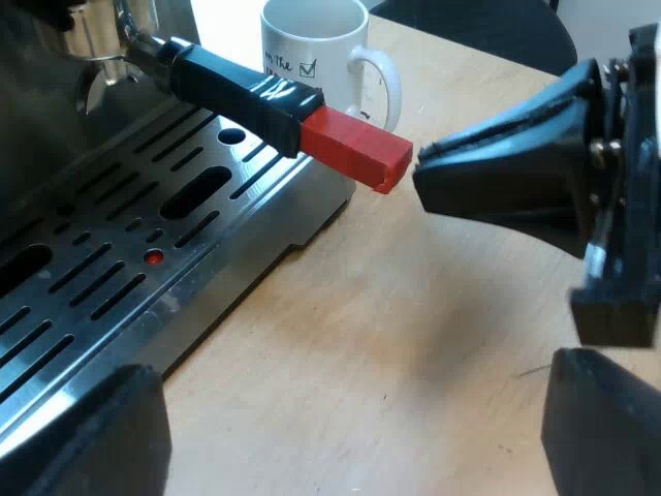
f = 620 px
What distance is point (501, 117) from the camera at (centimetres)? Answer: About 23.8 centimetres from the camera.
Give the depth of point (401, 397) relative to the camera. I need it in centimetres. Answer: Point (401, 397) sits about 36.2 centimetres away.
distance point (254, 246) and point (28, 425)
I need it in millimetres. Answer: I'd say 152 millimetres.
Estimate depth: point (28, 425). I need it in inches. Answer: Close to 11.0 inches.
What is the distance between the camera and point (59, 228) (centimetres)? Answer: About 36.0 centimetres.
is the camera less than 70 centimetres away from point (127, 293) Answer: Yes.
